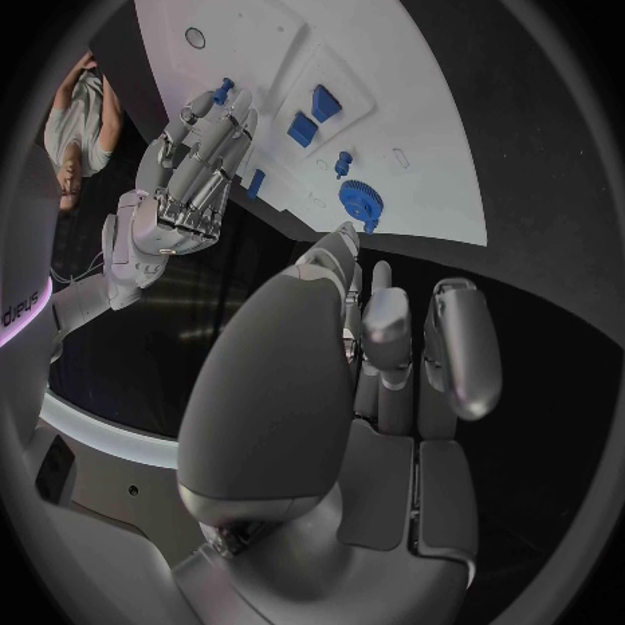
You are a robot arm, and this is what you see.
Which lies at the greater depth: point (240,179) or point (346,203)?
Point (240,179) is more distant.
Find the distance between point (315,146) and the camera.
It's roughly 161 millimetres from the lens.
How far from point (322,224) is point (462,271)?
~290 millimetres
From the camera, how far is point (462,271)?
About 229 millimetres from the camera.
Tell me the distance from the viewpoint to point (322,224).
Somewhere near 386 millimetres.
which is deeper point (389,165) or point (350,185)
Farther: point (350,185)
